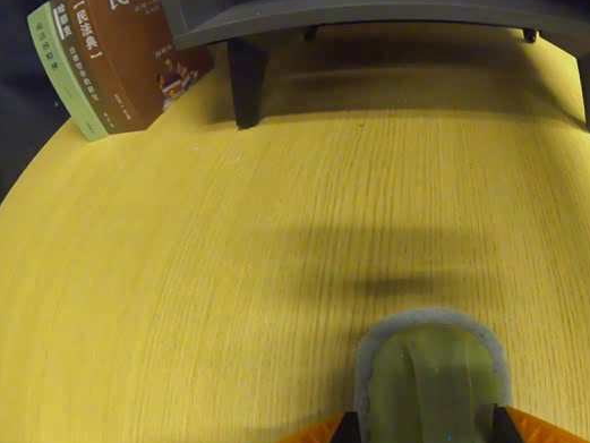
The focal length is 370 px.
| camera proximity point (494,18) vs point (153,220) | point (494,18) |
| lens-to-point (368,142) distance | 282 millimeters |
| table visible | yes |
